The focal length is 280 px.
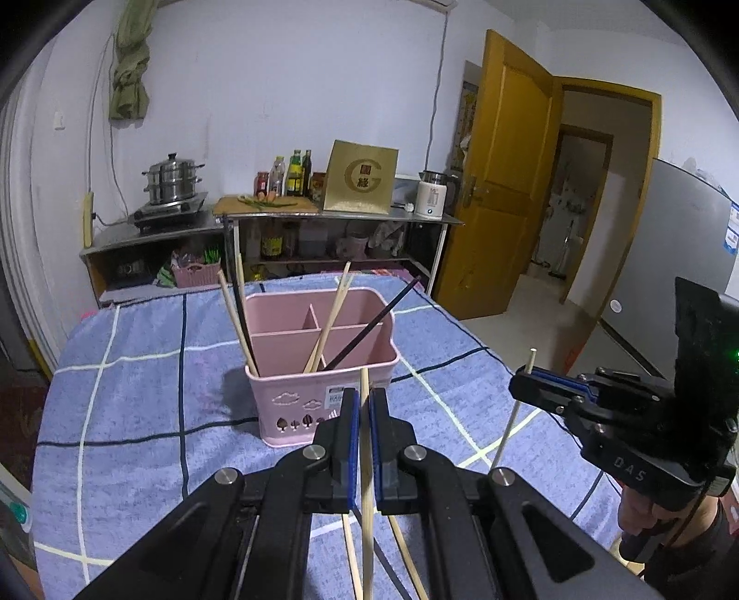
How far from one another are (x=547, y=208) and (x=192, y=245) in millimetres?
3717

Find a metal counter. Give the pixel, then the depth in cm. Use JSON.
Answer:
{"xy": [342, 214], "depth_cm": 113.2}

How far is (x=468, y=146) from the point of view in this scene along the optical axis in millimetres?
1264

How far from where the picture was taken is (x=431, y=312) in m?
0.575

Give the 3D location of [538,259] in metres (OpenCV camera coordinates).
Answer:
(2.304, -0.856, 3.226)

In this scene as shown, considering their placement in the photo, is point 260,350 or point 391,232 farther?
point 391,232

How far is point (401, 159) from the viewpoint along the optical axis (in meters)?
1.515

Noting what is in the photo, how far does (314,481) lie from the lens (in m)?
0.072

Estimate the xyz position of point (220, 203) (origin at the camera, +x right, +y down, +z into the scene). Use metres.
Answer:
(-0.646, -0.532, 1.059)

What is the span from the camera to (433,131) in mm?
1457

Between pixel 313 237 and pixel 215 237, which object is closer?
pixel 215 237

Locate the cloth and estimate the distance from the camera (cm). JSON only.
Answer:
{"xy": [138, 415], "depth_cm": 26.2}

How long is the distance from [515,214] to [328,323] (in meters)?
1.818

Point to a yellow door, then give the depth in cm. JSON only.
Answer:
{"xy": [499, 184], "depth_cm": 140.7}

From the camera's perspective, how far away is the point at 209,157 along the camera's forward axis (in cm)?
113.2

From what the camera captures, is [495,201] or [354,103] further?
[495,201]

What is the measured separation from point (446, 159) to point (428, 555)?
199.4cm

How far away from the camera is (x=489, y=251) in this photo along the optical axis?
5.510ft

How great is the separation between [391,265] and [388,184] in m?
0.628

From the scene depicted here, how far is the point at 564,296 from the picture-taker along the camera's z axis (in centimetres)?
262.0

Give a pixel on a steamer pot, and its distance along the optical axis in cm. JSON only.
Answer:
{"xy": [172, 180], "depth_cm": 88.0}

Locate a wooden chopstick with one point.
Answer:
(366, 489)

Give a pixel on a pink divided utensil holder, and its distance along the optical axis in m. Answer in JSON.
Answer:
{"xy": [323, 406], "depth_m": 0.275}
